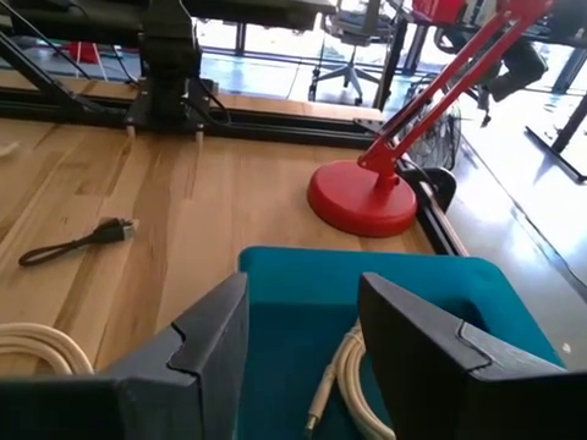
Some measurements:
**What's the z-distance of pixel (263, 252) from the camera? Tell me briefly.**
Maybe 36.5 centimeters.

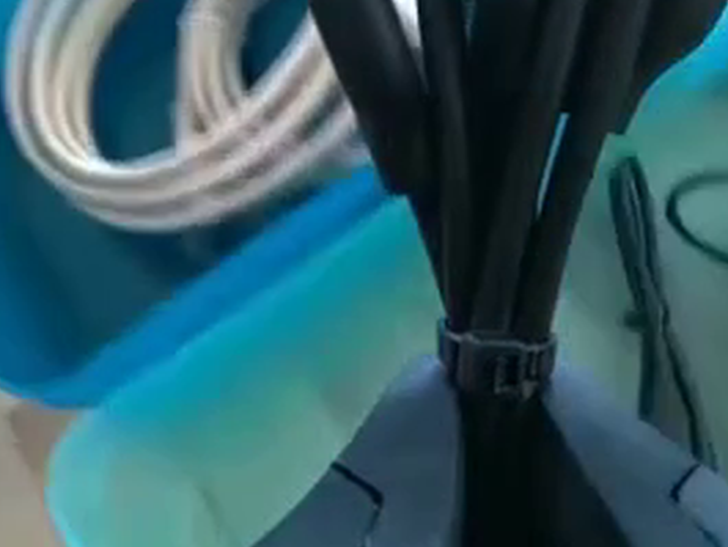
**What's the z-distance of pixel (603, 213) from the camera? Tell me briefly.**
Maybe 29.9 centimeters.

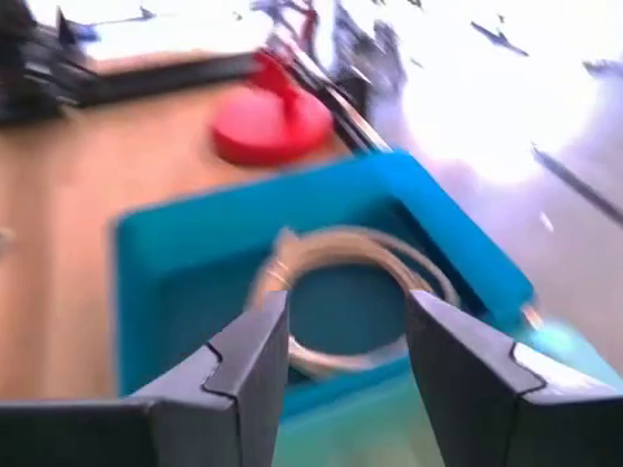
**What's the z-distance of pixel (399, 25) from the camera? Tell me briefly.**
Maybe 300.9 centimeters.

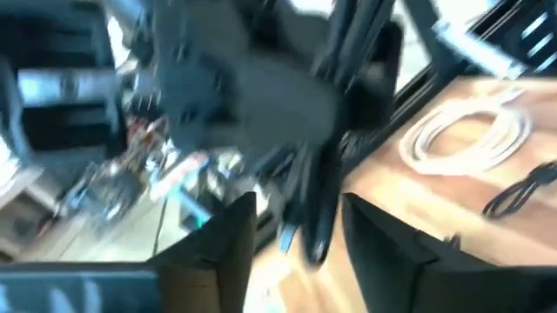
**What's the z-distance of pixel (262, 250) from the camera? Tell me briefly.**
Maybe 52.8 centimeters.

